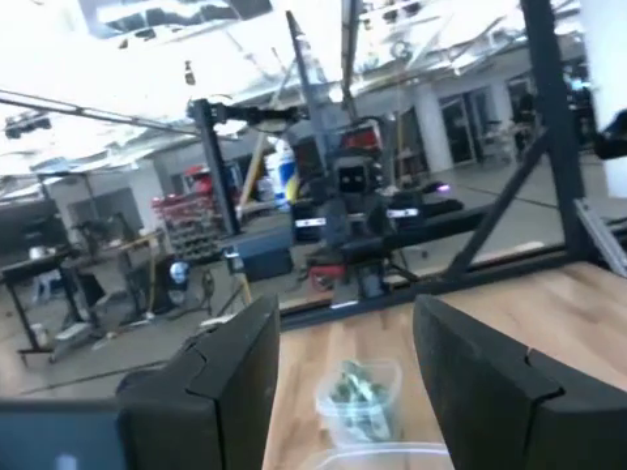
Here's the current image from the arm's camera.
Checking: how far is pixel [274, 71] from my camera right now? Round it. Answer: 3.6m or so.
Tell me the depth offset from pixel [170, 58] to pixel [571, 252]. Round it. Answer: That's about -2.9m.
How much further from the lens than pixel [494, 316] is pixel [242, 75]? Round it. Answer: Roughly 3.2m farther from the camera.
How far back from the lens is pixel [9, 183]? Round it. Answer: That's 3.8m.
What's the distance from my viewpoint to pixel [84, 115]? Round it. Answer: Approximately 3.7m.
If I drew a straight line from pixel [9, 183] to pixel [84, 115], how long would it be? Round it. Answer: It's about 1.0m.
